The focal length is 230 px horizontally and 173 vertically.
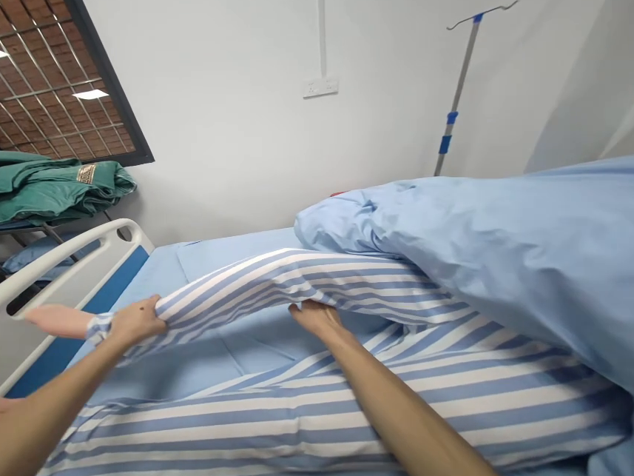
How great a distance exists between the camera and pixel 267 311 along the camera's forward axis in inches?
23.56

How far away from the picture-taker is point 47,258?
37.5 cm

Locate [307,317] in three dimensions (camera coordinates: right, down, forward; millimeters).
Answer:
(-23, 184, 429)

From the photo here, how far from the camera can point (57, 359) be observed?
0.346 metres

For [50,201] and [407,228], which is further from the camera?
[50,201]

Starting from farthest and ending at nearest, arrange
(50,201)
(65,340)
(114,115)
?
(114,115) → (50,201) → (65,340)

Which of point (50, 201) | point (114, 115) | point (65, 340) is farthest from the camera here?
point (114, 115)

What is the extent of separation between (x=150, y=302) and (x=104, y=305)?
39.7 cm

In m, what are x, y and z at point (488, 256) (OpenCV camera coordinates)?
(0.217, 0.033, 0.414)

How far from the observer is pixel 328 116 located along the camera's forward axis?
4.331 ft

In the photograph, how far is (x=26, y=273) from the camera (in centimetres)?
32.6

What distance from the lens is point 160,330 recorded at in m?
0.343

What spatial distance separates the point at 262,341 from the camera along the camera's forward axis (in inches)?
20.64

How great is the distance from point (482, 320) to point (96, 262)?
0.902 m

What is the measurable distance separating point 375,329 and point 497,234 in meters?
0.335

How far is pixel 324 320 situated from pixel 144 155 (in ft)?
4.597

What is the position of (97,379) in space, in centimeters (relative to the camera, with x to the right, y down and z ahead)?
(-25.8, 22.9, 21.5)

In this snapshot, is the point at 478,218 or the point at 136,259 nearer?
the point at 478,218

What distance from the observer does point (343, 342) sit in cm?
39.0

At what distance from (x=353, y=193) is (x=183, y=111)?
1.060m

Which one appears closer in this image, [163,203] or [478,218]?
[478,218]

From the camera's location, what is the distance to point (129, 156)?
1036mm

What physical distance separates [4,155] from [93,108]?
1.405 metres
